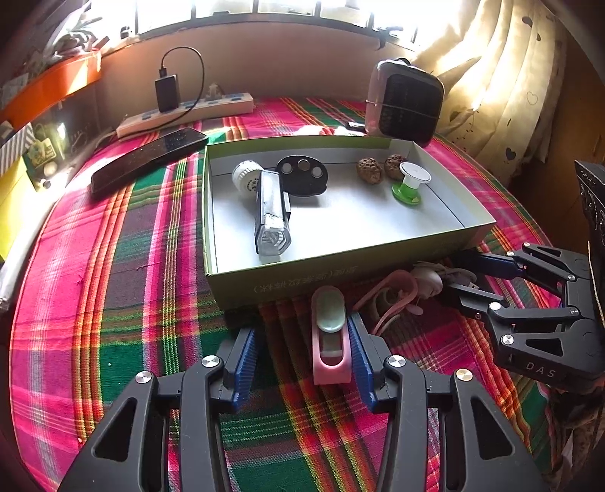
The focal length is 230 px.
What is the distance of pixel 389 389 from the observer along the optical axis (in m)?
0.07

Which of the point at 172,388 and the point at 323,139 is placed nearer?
the point at 172,388

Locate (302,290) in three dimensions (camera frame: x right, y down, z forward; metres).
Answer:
(0.000, 0.019, 0.133)

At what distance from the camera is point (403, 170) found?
192 mm

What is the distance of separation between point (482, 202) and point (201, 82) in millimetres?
586

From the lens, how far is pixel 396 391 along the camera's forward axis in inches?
2.58

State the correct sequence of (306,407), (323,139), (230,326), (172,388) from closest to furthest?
(172,388) < (306,407) < (230,326) < (323,139)

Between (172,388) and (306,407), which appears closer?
(172,388)

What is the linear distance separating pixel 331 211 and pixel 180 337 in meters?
0.15

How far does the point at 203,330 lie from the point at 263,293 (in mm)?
42

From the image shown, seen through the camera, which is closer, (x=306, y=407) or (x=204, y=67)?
(x=306, y=407)

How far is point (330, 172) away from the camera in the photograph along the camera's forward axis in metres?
0.23

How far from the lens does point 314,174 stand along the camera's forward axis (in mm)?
196

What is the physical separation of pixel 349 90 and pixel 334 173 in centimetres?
42.2

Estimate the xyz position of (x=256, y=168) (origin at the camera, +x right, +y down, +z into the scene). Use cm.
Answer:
(-3.6, -7.0, 17.3)

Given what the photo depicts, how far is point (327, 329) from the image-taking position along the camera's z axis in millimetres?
107

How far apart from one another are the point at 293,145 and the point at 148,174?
16.5cm

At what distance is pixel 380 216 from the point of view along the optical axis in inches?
7.62

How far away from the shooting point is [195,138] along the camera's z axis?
242mm

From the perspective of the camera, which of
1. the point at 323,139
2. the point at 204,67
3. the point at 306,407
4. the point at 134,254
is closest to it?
the point at 306,407

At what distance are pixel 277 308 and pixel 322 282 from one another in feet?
0.10

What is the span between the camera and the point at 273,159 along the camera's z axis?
21.3cm

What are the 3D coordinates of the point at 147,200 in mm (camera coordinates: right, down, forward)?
(-148, -54, 182)
